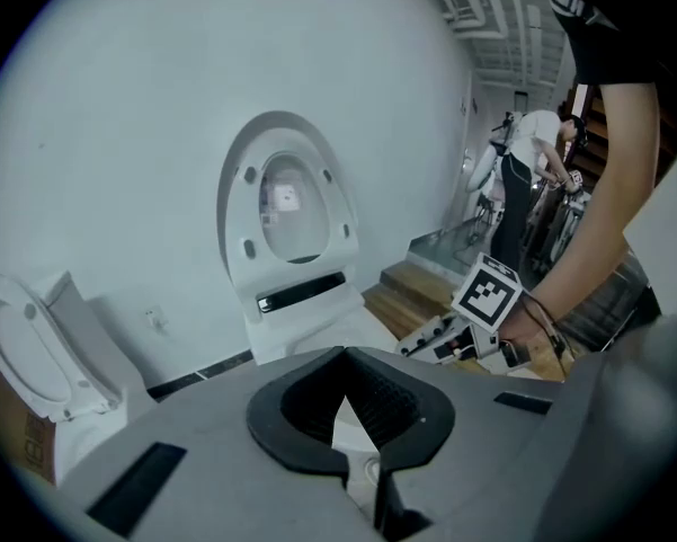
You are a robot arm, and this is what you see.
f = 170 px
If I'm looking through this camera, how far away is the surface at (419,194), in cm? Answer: 120.1
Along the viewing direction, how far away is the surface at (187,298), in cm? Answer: 47.5
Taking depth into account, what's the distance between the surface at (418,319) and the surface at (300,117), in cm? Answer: 117.4
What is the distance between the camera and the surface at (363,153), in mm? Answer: 703
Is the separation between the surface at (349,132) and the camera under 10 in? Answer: No.
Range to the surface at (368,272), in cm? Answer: 118.3
